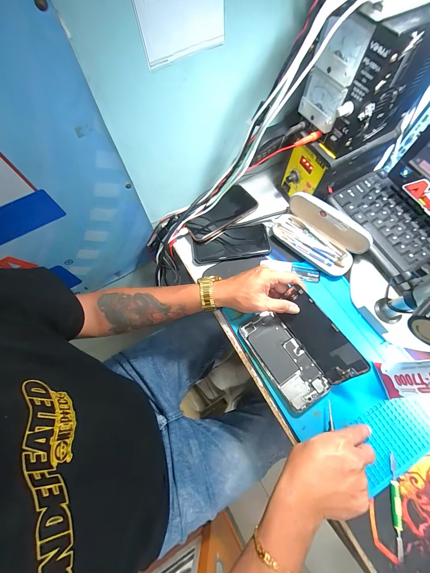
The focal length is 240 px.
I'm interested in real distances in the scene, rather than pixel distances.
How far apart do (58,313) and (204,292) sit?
211 mm

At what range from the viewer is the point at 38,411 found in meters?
0.23

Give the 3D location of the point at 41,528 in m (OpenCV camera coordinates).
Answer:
(-0.138, 0.192, 0.188)

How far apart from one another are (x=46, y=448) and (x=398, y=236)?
57.5cm

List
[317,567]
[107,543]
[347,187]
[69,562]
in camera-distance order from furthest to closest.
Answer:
[317,567] > [347,187] > [107,543] > [69,562]

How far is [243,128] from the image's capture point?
42.6cm

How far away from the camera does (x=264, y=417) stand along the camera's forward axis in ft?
1.73

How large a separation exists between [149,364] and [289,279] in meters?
0.38

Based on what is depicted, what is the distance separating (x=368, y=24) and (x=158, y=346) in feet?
2.03

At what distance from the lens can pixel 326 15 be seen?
0.813 ft

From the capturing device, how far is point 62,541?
0.20 metres

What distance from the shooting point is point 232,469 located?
1.534 feet

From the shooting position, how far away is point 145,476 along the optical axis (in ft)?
1.20

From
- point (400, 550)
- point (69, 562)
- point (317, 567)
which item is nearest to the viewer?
point (69, 562)

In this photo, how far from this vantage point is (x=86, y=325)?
0.38 m

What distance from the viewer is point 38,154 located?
293mm

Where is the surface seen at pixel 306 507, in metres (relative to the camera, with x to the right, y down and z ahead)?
(0.103, 0.249, 0.268)

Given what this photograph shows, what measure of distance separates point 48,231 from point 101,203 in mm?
95

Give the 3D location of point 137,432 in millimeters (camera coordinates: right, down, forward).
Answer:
(-127, 241, 392)

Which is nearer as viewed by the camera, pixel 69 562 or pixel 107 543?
pixel 69 562

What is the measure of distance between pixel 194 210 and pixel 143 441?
0.41 metres

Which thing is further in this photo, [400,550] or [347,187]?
[347,187]

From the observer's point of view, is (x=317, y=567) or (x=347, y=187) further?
(x=317, y=567)
